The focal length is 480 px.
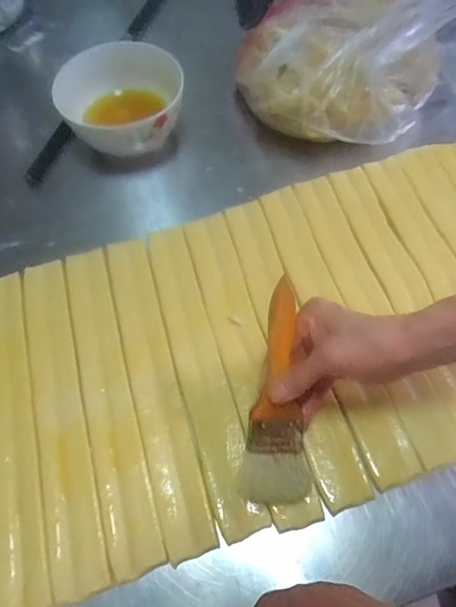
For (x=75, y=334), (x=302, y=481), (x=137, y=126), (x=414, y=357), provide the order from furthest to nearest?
(x=137, y=126) → (x=75, y=334) → (x=302, y=481) → (x=414, y=357)

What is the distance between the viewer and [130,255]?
1.757ft

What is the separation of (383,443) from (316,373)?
11.1 cm

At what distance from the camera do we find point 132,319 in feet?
1.62

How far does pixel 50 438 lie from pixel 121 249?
21.3cm

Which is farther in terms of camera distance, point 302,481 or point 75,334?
point 75,334

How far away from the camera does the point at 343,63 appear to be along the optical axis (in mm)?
521

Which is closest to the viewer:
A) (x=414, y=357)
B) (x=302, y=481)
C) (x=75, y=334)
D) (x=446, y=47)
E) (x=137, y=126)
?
(x=414, y=357)

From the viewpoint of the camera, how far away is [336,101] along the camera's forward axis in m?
0.55

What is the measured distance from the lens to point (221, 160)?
615 millimetres

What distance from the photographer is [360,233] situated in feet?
1.77

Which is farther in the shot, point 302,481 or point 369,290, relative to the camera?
point 369,290

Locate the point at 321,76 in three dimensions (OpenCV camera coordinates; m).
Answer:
(0.102, -0.247, 0.528)

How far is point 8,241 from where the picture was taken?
55.2 centimetres

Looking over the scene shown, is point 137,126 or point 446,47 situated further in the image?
point 446,47

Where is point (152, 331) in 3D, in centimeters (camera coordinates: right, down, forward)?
(-7.6, 2.8, 48.5)

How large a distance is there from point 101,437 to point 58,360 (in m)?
0.09

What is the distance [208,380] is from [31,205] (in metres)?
0.32

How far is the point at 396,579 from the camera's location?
1.231 ft

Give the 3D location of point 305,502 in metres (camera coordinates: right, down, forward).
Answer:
(0.064, 0.165, 0.401)

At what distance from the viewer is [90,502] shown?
16.10 inches

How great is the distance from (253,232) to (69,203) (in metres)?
0.23

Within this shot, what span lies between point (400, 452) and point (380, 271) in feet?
0.62
